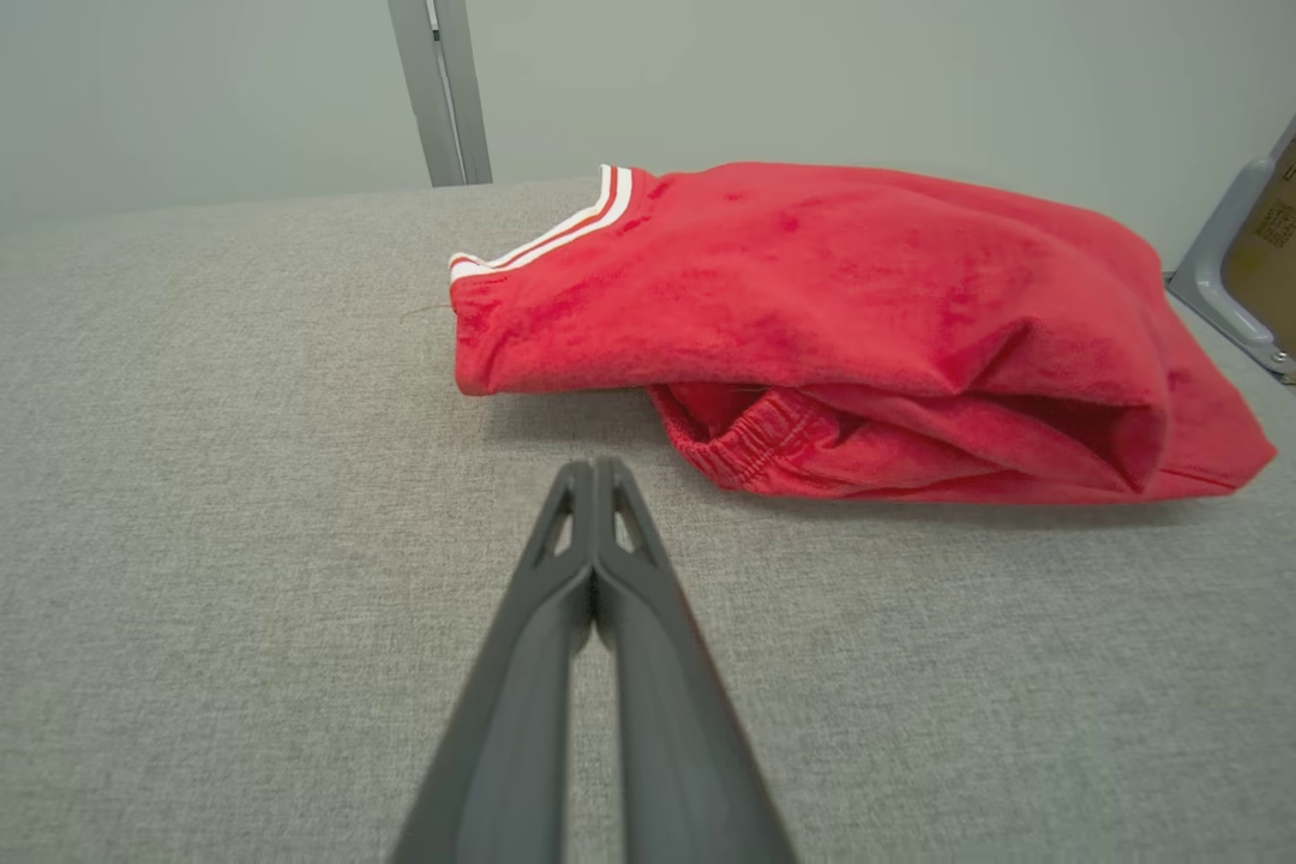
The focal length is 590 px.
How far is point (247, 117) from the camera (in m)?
0.609
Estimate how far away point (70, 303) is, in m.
0.302
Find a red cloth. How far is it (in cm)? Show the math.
Location: (900, 334)
Endpoints: (458, 318), (1197, 345)
Size in the image = √((1197 - 458)² + (345 - 318)²) = 739 px
Actual size ≈ 20.8 cm
Depth = focal length · actual size / size in the image = 590 · 20.8 / 739 = 16.6 cm
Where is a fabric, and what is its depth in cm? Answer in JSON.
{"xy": [174, 502], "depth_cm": 19.4}
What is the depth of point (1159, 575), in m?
0.150
